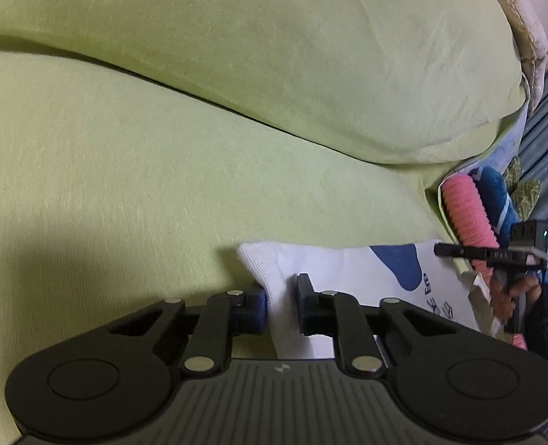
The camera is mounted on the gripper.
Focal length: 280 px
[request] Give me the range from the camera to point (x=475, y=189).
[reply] About 555 mm.
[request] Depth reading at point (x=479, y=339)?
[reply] About 60 mm.
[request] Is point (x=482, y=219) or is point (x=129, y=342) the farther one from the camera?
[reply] Point (x=482, y=219).
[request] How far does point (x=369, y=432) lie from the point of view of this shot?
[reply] About 41 mm.
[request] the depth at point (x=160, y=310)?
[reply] About 87 mm.
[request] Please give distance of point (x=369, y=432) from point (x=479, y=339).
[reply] About 44 mm.
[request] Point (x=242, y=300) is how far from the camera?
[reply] About 104 mm.
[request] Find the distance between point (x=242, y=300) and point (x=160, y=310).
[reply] About 31 mm.
